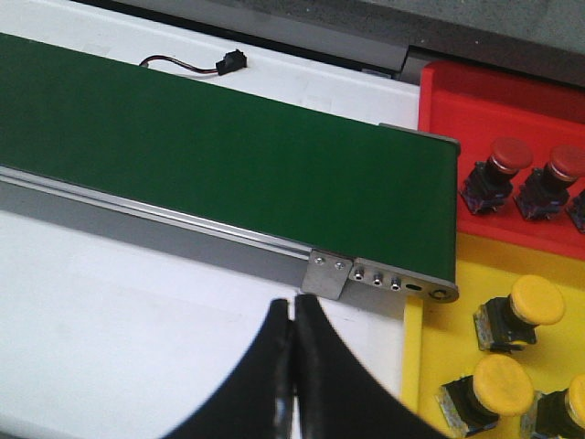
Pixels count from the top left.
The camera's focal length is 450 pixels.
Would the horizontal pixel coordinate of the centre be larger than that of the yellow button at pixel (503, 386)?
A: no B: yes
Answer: A
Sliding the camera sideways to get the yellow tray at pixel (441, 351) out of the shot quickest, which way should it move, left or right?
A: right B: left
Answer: B
